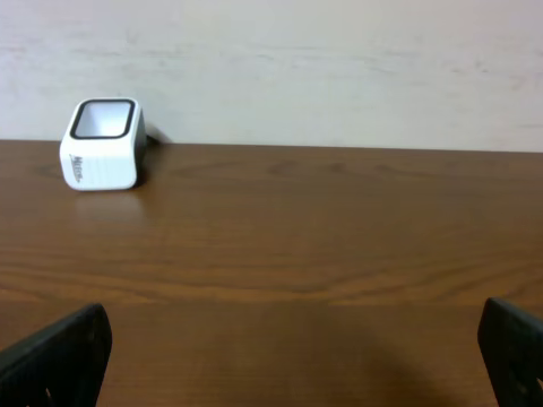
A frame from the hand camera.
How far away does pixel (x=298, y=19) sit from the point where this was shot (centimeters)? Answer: 51.5 centimeters
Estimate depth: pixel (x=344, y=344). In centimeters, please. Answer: 28.2 centimeters
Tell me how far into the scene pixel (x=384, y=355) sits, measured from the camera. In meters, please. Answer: 0.272 meters
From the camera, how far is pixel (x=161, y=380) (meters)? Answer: 0.258 meters
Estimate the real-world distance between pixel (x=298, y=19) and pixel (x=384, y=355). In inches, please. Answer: 17.7 inches
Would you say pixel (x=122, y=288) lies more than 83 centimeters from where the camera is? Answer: nope
